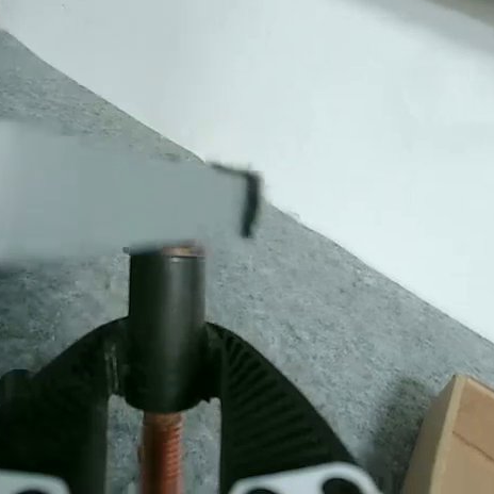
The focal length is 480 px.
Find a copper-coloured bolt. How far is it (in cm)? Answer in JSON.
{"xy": [159, 445], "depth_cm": 11.7}
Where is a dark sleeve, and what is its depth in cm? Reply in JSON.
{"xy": [166, 303], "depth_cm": 11.4}
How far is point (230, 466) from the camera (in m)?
0.080
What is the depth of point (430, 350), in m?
0.383
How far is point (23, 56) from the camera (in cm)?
64.4
